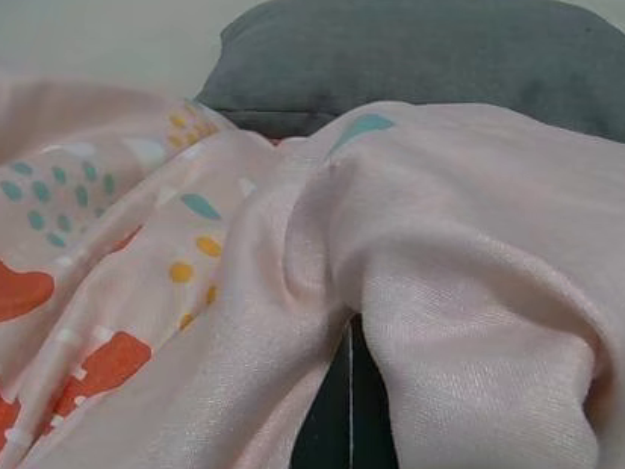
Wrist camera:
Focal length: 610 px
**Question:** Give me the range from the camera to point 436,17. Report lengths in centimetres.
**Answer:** The distance between the lens and point 436,17 is 44.1 cm.

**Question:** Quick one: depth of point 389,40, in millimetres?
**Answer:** Along the camera's viewing axis, point 389,40 is 424 mm out.

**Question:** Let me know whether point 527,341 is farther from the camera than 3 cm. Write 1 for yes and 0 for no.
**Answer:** 1

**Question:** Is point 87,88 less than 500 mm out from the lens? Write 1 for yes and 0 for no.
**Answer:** 1

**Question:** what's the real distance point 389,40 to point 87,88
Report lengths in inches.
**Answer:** Between point 389,40 and point 87,88, the distance is 9.8 in.

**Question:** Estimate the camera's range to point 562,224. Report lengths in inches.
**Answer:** In camera coordinates, point 562,224 has a depth of 3.4 in.

